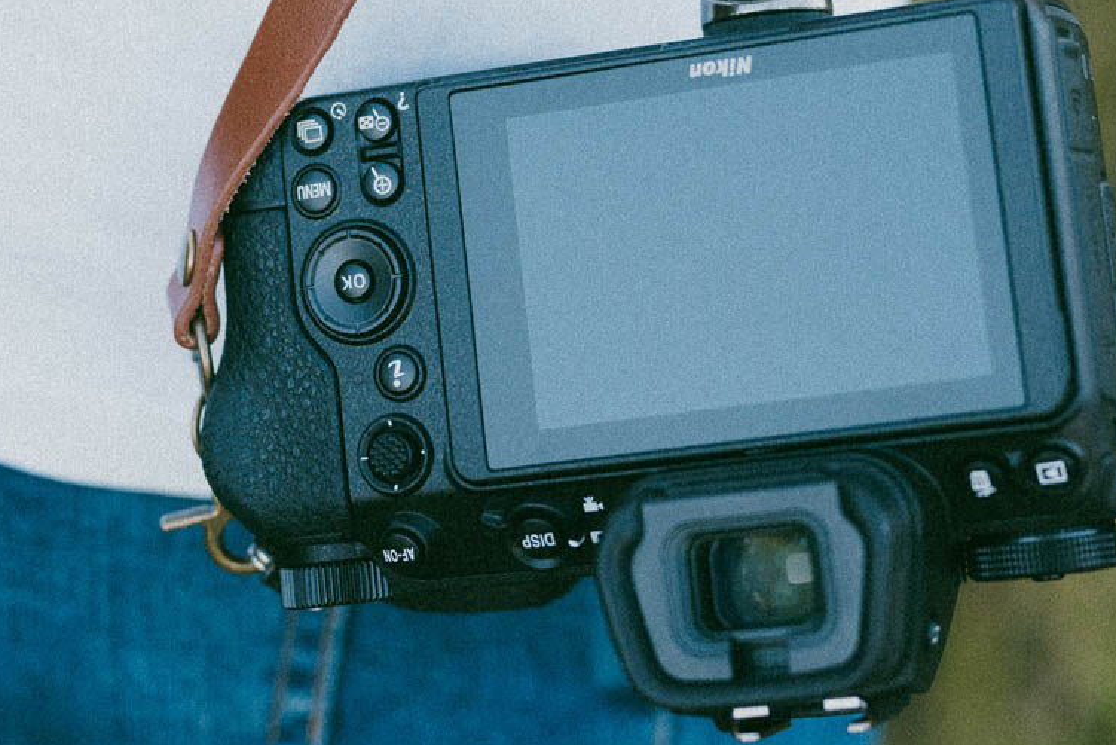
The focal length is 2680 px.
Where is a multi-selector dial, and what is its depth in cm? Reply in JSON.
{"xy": [354, 283], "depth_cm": 40.8}
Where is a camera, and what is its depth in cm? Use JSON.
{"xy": [699, 344], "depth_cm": 38.8}
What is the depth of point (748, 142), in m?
0.39
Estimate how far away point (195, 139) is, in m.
0.39
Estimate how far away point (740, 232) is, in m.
0.39
